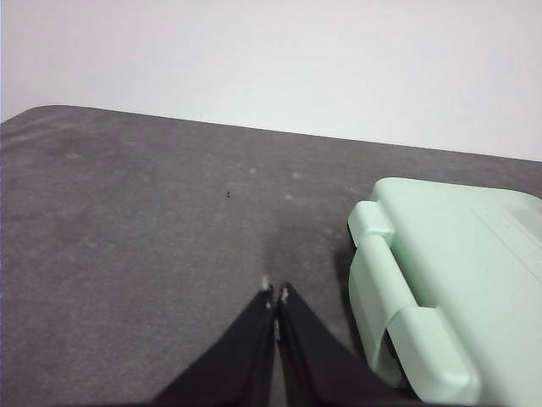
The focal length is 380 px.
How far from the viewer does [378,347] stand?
24.3cm

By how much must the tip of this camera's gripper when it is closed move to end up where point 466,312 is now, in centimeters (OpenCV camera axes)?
(10.1, 3.1, 7.4)

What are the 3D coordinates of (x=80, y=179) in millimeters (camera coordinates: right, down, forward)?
(-232, -29, 457)

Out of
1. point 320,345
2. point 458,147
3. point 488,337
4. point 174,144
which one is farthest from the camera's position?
point 458,147

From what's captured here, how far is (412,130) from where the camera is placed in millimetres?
732

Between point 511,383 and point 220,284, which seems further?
point 220,284

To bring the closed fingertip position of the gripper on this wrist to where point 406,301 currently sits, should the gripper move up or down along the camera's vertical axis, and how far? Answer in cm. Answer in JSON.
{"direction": "down", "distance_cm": 3.1}

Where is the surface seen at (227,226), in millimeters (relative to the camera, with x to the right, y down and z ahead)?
(-53, 25, 409)

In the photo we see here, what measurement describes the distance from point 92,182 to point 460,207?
393 mm

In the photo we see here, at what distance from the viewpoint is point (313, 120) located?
0.716m

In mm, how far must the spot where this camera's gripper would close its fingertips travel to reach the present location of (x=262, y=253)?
245

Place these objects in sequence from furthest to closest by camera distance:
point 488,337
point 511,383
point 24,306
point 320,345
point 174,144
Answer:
1. point 174,144
2. point 24,306
3. point 488,337
4. point 511,383
5. point 320,345

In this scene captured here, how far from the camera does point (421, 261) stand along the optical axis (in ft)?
0.822

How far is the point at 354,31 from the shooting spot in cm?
63.9

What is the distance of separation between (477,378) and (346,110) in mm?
589

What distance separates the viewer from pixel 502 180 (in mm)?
641

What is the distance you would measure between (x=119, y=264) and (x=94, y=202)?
0.116m

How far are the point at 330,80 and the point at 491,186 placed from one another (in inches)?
12.45

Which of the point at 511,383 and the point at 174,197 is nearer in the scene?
the point at 511,383

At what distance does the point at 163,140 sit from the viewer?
1.980 feet

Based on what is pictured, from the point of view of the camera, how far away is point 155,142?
1.940 ft

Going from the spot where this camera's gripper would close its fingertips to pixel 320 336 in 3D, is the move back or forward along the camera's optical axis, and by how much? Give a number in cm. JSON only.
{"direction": "back", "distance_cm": 3.8}

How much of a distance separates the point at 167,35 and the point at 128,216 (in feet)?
1.208

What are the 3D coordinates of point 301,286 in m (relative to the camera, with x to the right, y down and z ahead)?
(0.022, 0.073, 0.342)

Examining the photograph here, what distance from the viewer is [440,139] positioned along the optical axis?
745 mm

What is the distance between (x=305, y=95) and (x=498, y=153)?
0.403 m

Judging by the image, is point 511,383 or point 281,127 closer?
point 511,383
